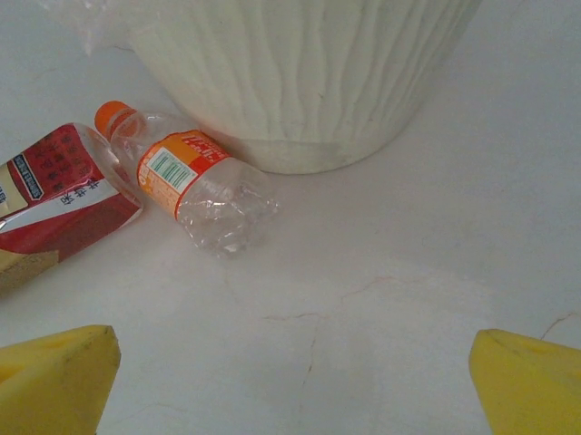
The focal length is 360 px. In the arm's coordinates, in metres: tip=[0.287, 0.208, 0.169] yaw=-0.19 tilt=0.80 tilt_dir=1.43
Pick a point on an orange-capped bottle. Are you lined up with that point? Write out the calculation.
Orange-capped bottle: at (195, 186)
Where the gripper would land, going straight down: (302, 342)
Gap right in the image ≈ -0.064 m
Gap up in the image ≈ 0.090 m
Image right, in the arm's axes = (cos(yaw), sin(yaw)) = (cos(-0.19), sin(-0.19)) = (0.982, -0.189)
Image up, in the arm's axes = (-sin(yaw), cos(yaw)) = (0.189, 0.982)
Move = gap right × image right + gap up × image up = -0.064 × (0.982, -0.189) + 0.090 × (0.189, 0.982) = (-0.046, 0.100) m
New position = tip + move = (0.287, 0.208) + (-0.046, 0.100) = (0.241, 0.308) m
Distance to move = √((-0.046)² + 0.100²) = 0.110 m
Lined up (within 0.02 m)? 0.110 ≥ 0.02, so no
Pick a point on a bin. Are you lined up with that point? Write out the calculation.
Bin: at (300, 73)
Where the gripper would land, going straight down: (302, 342)
Gap right in the image ≈ 0.002 m
Gap up in the image ≈ 0.111 m
Image right, in the arm's axes = (cos(yaw), sin(yaw)) = (cos(-0.19), sin(-0.19)) = (0.982, -0.189)
Image up, in the arm's axes = (-sin(yaw), cos(yaw)) = (0.189, 0.982)
Move = gap right × image right + gap up × image up = 0.002 × (0.982, -0.189) + 0.111 × (0.189, 0.982) = (0.023, 0.109) m
New position = tip + move = (0.287, 0.208) + (0.023, 0.109) = (0.310, 0.317) m
Distance to move = √(0.023² + 0.109²) = 0.111 m
Lined up (within 0.02 m)? 0.111 ≥ 0.02, so no
